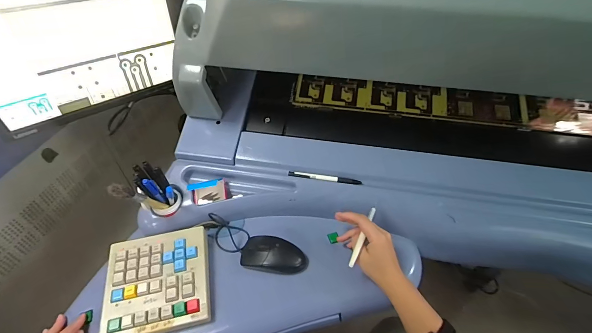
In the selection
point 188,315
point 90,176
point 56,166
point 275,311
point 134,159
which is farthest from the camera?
point 134,159

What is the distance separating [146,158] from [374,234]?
1017 millimetres

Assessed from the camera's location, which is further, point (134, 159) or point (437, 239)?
point (134, 159)

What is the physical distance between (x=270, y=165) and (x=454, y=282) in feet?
3.856

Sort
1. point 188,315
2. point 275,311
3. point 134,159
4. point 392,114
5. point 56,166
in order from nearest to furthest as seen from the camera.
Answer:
point 188,315 < point 275,311 < point 392,114 < point 56,166 < point 134,159

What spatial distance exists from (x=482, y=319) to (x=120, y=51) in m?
1.600

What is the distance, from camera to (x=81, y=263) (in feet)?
2.987

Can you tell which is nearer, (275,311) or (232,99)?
(275,311)

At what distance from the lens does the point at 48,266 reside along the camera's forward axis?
834 millimetres

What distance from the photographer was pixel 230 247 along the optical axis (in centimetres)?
56.0

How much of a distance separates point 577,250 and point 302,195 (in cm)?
51.1

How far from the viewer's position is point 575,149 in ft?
2.031

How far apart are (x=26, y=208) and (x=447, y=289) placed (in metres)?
1.564

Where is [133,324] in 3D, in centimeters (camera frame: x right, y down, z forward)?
(-24.0, 23.3, 45.3)

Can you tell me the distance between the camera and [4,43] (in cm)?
49.0

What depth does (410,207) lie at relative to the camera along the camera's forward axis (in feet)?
1.821

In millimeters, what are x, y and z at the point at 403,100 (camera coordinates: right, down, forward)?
(218, -134, 622)

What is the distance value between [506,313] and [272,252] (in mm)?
1210

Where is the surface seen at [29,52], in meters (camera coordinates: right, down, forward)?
(-0.449, -0.192, 0.517)

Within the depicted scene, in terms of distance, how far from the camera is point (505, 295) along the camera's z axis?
1.203 meters

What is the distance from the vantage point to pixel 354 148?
64.2 centimetres

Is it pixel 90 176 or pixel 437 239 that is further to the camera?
pixel 90 176

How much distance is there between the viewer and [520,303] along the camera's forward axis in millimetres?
1171
